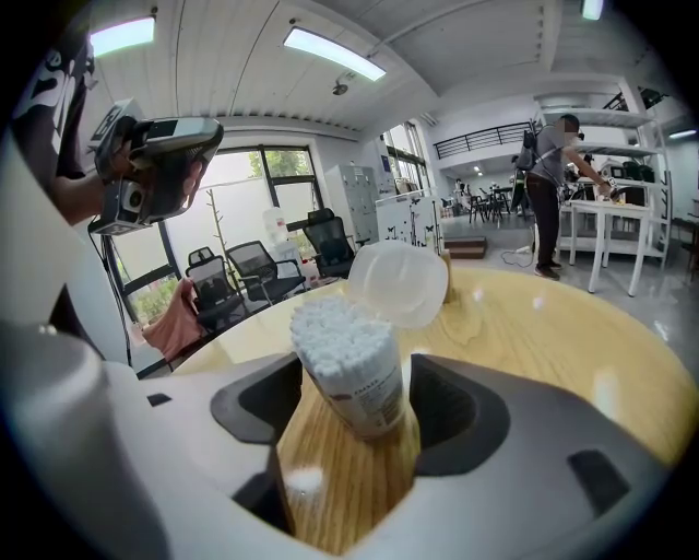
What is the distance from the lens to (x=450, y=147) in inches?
163.48

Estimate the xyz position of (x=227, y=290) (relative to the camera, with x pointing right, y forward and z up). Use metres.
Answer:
(-1.594, 1.754, -0.203)

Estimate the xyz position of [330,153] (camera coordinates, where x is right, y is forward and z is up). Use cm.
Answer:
(-47.6, 275.9, 234.5)

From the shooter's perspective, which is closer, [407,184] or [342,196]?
[342,196]

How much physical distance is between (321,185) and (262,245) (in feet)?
5.777

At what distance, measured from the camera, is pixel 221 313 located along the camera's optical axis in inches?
57.44

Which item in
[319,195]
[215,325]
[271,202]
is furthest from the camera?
[319,195]

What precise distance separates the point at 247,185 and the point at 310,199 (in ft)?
3.872

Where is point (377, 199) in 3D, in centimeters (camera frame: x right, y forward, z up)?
(44.1, 304.2, 146.4)

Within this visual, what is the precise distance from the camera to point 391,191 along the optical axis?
3.598m

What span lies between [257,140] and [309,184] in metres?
1.226

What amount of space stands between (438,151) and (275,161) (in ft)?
17.256

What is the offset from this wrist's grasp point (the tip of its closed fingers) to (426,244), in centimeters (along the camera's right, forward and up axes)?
(9.9, 9.3, 9.1)

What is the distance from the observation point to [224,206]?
1.967 metres

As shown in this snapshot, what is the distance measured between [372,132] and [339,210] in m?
2.031

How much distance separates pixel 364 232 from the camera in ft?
9.337

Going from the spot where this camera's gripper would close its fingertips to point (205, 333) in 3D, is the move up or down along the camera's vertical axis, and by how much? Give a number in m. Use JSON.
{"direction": "down", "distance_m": 0.614}

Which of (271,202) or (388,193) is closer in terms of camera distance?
(271,202)

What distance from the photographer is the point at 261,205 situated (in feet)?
7.709

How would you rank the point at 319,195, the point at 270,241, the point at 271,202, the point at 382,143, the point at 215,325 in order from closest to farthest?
the point at 215,325 < the point at 270,241 < the point at 271,202 < the point at 319,195 < the point at 382,143

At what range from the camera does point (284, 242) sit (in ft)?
6.675

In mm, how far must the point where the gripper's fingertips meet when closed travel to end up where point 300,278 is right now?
1709

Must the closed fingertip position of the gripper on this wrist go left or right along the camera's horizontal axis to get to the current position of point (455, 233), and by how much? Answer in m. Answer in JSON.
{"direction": "right", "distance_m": 2.012}

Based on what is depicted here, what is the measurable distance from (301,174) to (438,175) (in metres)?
4.475

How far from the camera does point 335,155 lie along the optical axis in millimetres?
2841

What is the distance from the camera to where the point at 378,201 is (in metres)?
0.226
